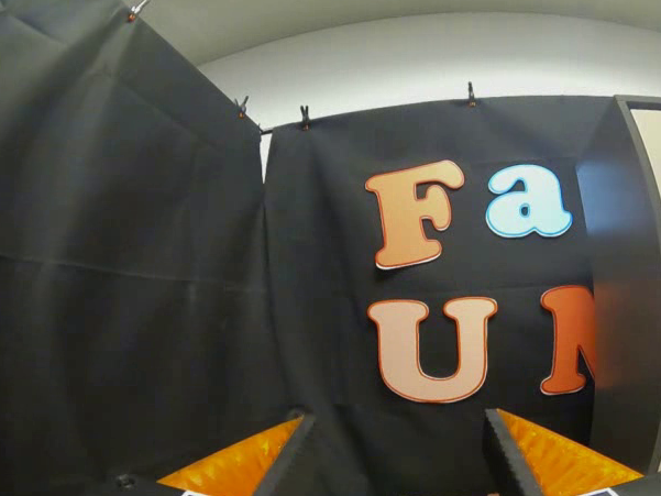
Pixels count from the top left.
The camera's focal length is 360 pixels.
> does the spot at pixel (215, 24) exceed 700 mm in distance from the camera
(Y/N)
Y.
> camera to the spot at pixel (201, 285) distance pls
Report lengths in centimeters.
~75.2 cm.
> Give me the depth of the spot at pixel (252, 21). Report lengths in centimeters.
~186.2 cm.
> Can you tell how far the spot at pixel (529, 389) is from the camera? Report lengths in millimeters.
~720 mm.
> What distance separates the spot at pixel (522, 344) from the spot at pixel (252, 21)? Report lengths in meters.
~2.512 m.
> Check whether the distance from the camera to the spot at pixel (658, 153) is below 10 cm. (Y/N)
N.
